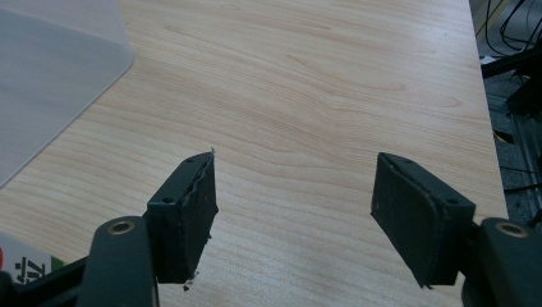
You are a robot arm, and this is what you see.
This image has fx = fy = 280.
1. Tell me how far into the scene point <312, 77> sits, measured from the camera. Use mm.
220 mm
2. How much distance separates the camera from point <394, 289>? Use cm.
13.2 cm
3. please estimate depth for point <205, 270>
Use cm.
13.3 cm
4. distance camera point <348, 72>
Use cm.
22.6 cm
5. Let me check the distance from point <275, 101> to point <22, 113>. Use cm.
16.9 cm
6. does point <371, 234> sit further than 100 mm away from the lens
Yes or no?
yes
